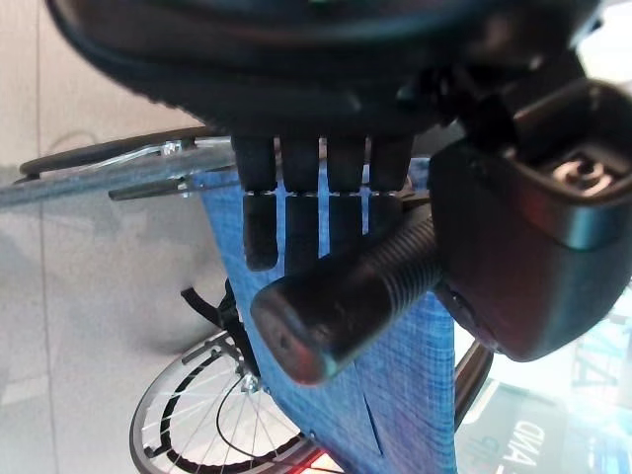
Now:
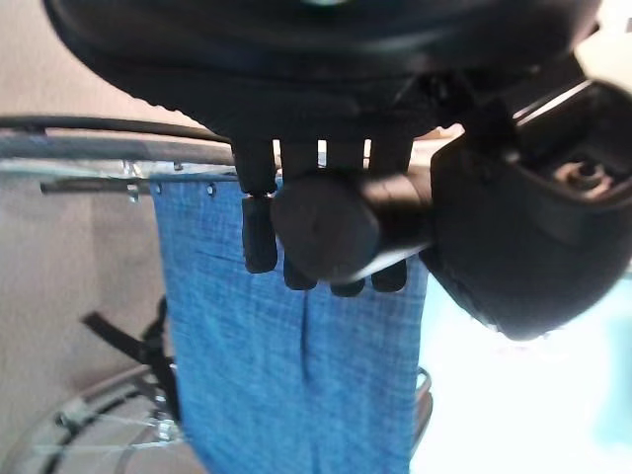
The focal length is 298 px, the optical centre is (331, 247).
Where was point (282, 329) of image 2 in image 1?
hidden
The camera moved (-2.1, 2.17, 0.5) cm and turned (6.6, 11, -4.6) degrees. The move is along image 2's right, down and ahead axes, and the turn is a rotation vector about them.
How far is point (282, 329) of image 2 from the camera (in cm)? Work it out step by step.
Match in image 1: hidden, so can't triangulate
Depth ≈ 26.1 cm
